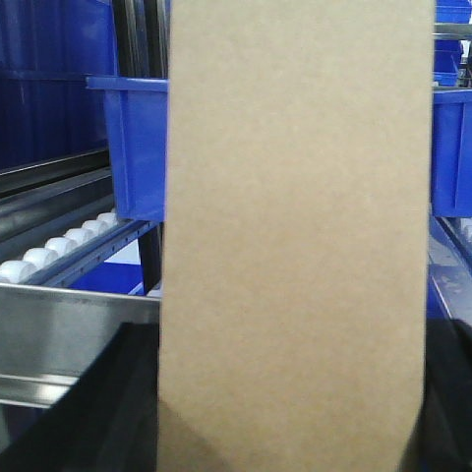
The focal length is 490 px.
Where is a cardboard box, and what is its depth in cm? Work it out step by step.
Location: (301, 216)
Opposite edges: (165, 231), (427, 240)
Apparent span = sqrt((427 - 165)**2 + (240 - 231)**2) = 262 px
Real span ~ 4.8 cm
Depth = focal length * real span / apparent span = 490 * 4.8 / 262 = 9.0 cm
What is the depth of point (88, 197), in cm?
73.7
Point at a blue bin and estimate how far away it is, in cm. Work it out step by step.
Location: (133, 148)
Opposite edges: (124, 218), (127, 78)
Apparent span = sqrt((127 - 124)**2 + (218 - 78)**2) = 140 px
Real span ~ 16.9 cm
Depth = focal length * real span / apparent span = 490 * 16.9 / 140 = 59.1 cm
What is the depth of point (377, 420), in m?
0.090
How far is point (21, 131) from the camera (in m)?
0.793
